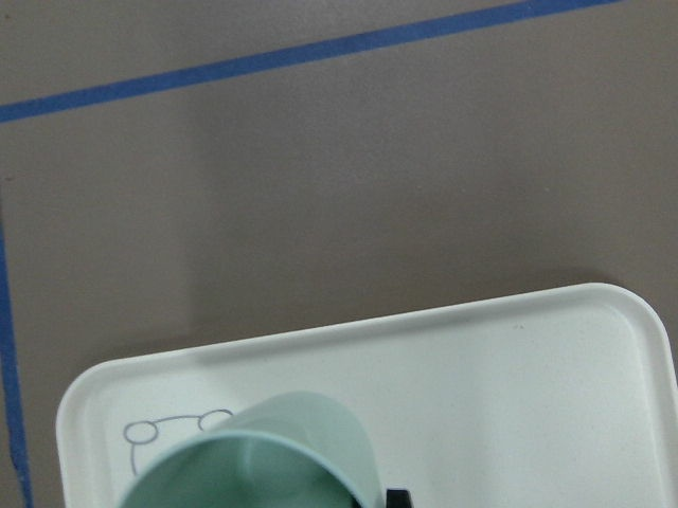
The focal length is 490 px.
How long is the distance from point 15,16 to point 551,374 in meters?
0.338

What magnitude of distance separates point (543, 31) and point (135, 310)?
255 mm

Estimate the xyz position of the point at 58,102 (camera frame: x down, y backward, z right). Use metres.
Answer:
(-0.080, -0.260, -0.150)

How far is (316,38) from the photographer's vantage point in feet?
0.833

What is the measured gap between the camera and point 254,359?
9.86 inches

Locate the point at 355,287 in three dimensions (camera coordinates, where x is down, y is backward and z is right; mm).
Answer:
(18, -251, 8)

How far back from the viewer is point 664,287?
0.796 feet

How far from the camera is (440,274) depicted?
9.80 inches

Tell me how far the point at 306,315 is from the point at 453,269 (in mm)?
79

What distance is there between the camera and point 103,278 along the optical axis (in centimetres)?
25.8

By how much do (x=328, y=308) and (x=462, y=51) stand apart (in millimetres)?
149

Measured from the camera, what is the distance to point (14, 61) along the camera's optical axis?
0.860 ft

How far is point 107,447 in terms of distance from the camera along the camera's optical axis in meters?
0.254

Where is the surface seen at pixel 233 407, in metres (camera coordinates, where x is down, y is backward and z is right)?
(0.080, -0.250, -0.054)

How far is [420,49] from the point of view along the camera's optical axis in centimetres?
25.1

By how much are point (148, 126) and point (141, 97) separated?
0.016 metres

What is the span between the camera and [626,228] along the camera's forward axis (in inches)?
9.62

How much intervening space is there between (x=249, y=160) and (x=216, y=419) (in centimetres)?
13.5
